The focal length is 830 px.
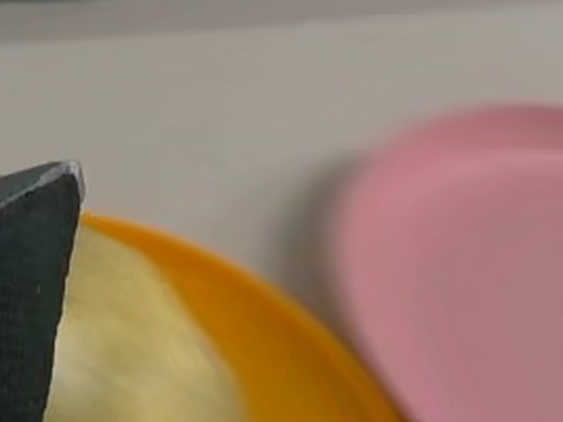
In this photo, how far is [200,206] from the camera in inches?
10.68

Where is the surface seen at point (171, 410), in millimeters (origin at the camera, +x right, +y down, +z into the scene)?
(-22, 40, 172)

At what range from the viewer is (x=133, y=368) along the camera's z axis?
0.162 meters

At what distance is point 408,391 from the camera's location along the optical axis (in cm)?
21.0

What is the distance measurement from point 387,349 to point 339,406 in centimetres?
2.5

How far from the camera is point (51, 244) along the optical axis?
93 mm

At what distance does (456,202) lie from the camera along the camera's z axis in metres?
0.288

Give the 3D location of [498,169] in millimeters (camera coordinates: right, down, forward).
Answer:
(81, -16, 309)

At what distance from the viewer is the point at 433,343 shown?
233mm

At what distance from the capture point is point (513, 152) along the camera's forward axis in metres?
0.318

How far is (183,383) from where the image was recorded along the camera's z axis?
178mm

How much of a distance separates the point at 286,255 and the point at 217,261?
0.098 feet

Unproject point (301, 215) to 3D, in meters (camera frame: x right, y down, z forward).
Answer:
(0.007, 0.001, 0.274)

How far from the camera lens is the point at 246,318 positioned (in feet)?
0.735
